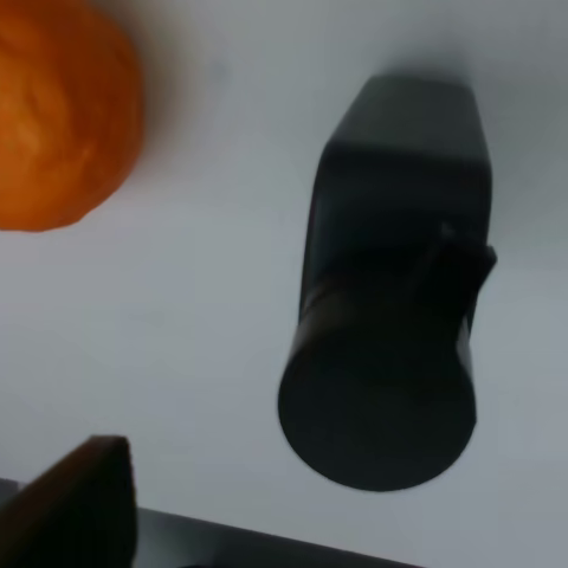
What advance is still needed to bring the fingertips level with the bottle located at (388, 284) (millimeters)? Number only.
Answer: 13
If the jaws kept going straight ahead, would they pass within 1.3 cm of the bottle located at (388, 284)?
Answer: no
